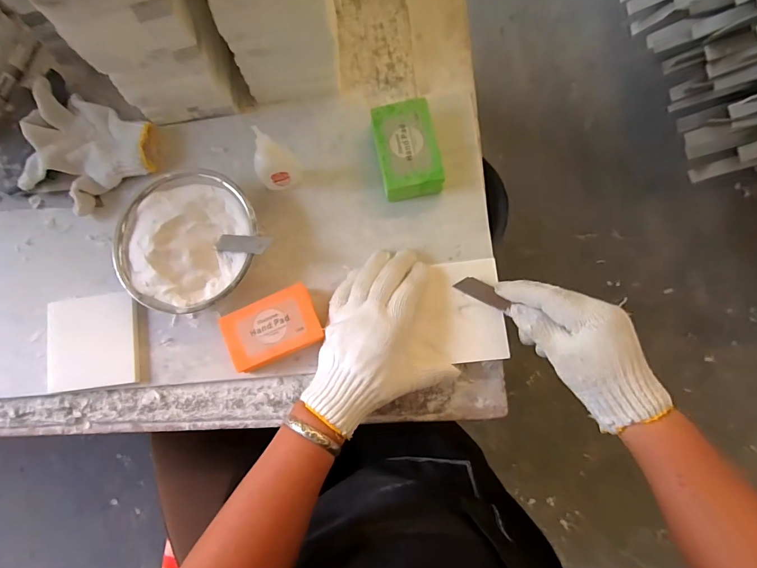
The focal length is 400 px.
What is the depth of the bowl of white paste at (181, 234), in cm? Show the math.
Edge pixels: (113, 242), (269, 242)
Actual size ≈ 16.5 cm
Size in the image = 269 − 113 = 156 px
Depth = focal length × actual size ÷ size in the image = 400 × 16.5 ÷ 156 = 42.3 cm
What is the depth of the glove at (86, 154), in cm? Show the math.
Edge pixels: (23, 119), (149, 173)
Actual size ≈ 15.7 cm
Size in the image = √((149 − 23)² + (173 − 119)²) = 137 px
Depth = focal length × actual size ÷ size in the image = 400 × 15.7 ÷ 137 = 45.8 cm
